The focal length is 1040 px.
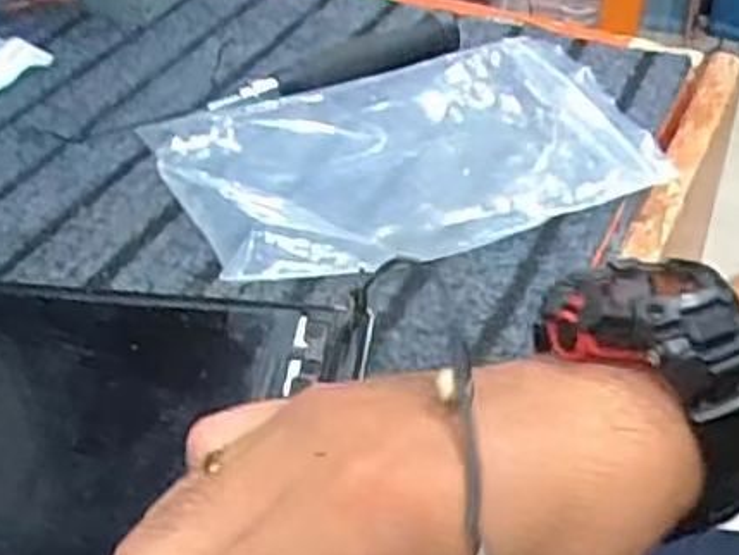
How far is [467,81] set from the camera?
0.474 meters

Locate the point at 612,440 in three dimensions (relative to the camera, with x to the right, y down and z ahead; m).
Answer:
(0.055, 0.037, 0.233)

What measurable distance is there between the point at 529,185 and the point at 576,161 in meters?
0.026

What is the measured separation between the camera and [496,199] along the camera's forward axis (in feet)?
1.359

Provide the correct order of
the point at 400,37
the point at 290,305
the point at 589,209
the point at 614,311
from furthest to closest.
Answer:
the point at 400,37 > the point at 589,209 > the point at 290,305 > the point at 614,311

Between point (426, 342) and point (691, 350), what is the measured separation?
0.132m

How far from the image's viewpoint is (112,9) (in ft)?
1.817

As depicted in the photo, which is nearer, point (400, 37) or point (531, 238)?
point (531, 238)

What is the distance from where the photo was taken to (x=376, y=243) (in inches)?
15.54

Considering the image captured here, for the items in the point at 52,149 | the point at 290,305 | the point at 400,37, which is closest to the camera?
the point at 290,305

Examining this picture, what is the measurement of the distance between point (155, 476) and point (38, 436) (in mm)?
41

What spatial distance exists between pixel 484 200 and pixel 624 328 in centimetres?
17.4

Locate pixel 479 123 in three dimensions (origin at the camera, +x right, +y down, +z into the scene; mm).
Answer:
(48, -66, 449)

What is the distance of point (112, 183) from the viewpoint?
0.436 metres

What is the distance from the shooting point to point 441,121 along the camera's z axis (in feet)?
1.486

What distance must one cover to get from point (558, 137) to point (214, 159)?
144 mm

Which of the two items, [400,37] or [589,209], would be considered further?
[400,37]

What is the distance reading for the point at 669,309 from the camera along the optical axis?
246 mm

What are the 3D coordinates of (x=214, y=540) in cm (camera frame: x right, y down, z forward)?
(-3.1, 5.4, 21.5)

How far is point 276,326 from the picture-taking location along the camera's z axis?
36.0 centimetres

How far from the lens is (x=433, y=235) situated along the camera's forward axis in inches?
15.78

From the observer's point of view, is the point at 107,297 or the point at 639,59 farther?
the point at 639,59

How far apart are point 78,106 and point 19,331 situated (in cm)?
16.1
